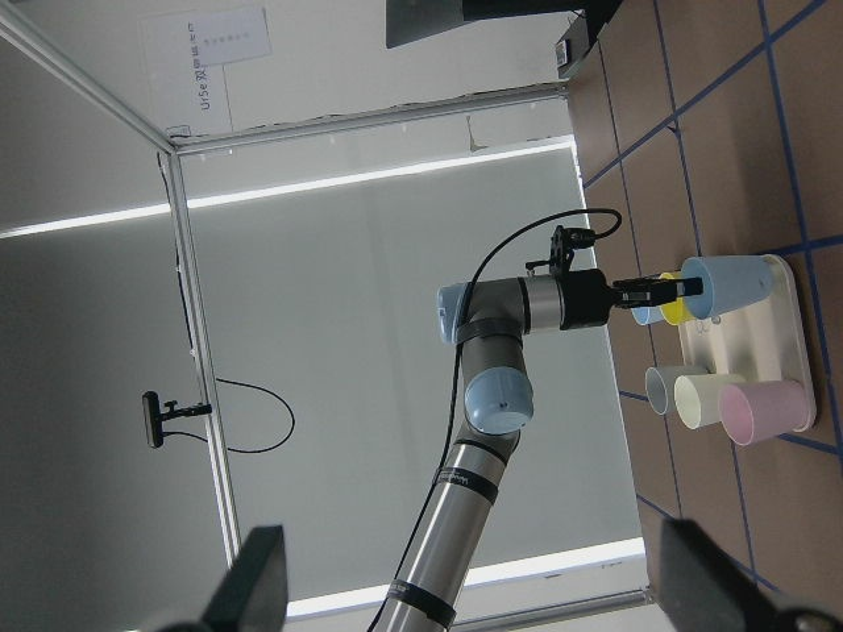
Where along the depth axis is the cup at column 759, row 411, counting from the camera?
71.7 centimetres.

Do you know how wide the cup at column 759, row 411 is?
6.7 centimetres.

